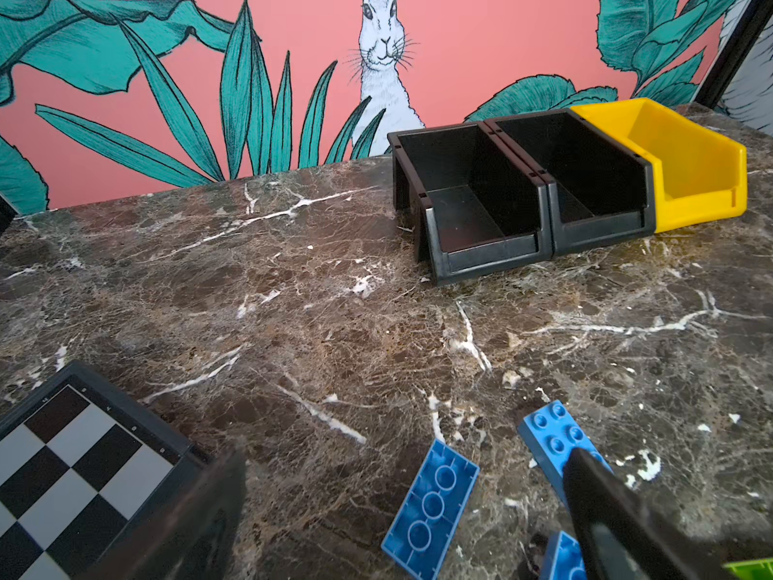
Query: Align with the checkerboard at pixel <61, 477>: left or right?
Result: left
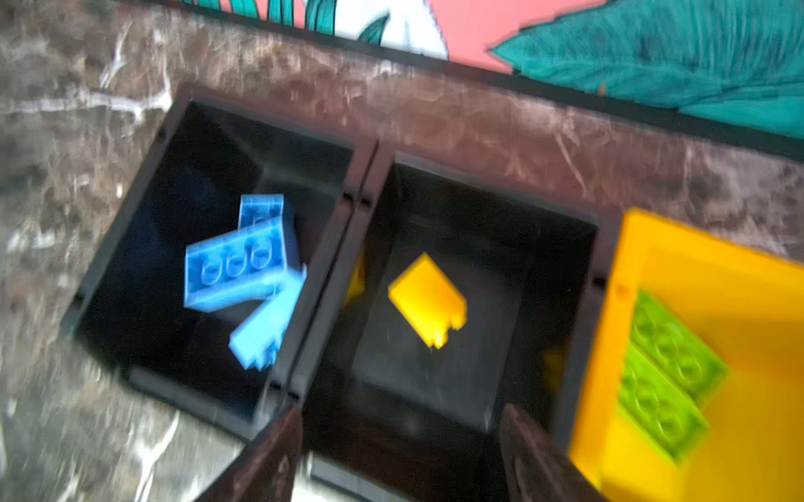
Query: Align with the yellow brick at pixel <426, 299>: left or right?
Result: right
